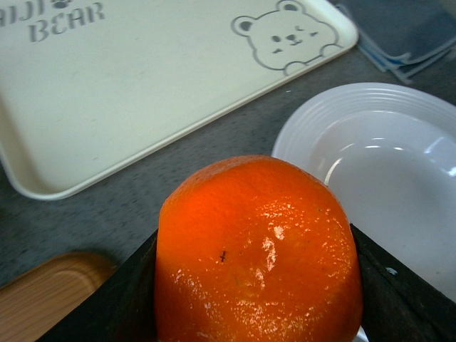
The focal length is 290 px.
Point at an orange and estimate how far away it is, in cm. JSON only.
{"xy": [257, 263], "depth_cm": 7.5}
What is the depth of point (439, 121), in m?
0.249
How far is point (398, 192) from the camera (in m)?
0.240
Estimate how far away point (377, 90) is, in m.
0.252
